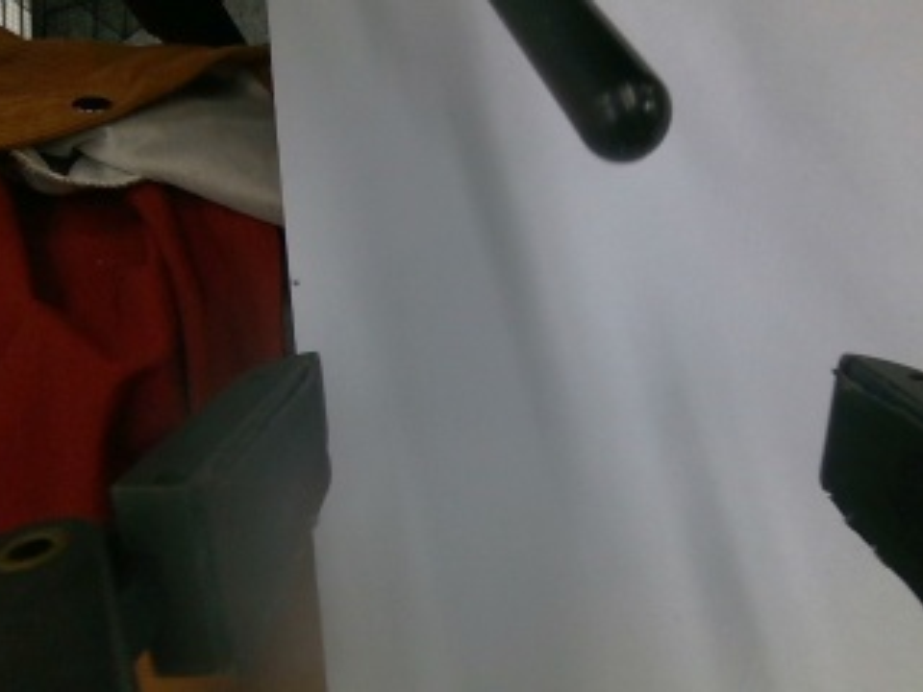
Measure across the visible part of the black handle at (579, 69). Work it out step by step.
Physical span ≈ 1.1 cm
Edges: (552, 88), (624, 40)
Span in the image = √((624 − 552)² + (88 − 40)²) = 87 px
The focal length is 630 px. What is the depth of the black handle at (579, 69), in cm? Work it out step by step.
Distance from the camera = focal length × physical span ÷ span in the image = 630 × 1.1 ÷ 87 = 8.0 cm
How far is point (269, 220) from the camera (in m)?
0.29
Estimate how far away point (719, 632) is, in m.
0.17
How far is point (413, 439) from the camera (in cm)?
19.1
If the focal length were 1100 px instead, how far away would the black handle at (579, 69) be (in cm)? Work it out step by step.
Distance from the camera = focal length × physical span ÷ span in the image = 1100 × 1.1 ÷ 87 = 13.9 cm
